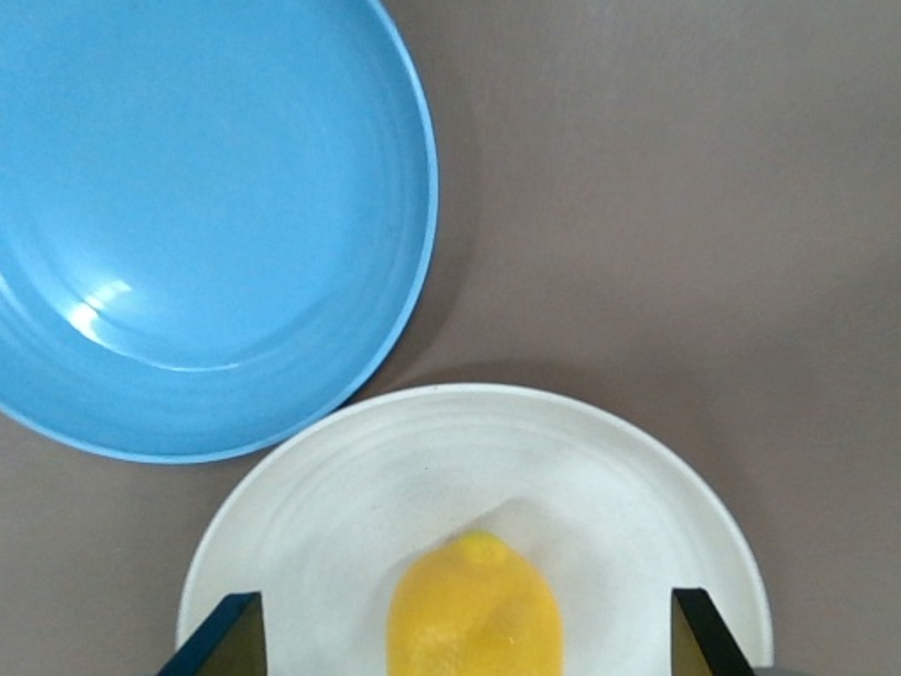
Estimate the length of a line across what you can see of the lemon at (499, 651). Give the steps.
Physical size ≈ 6.4 cm
Endpoints: (387, 651), (563, 651)
Size in the image = 563 − 387 = 176 px
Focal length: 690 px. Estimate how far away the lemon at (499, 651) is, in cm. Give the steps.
Depth = focal length × physical size ÷ size in the image = 690 × 6.4 ÷ 176 = 25.1 cm
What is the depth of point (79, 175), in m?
0.25
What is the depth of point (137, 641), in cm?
29.4
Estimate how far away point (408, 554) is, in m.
0.27
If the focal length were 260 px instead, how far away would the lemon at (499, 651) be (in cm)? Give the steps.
Depth = focal length × physical size ÷ size in the image = 260 × 6.4 ÷ 176 = 9.5 cm
